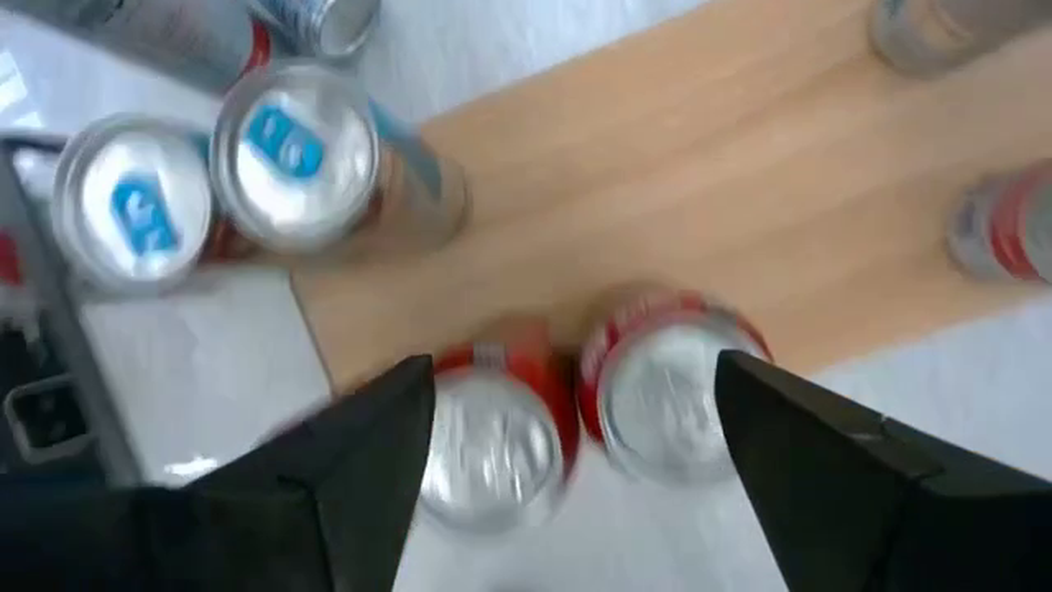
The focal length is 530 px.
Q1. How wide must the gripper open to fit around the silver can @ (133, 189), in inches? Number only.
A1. 1.9

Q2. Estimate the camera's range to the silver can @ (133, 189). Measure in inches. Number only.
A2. 6.3

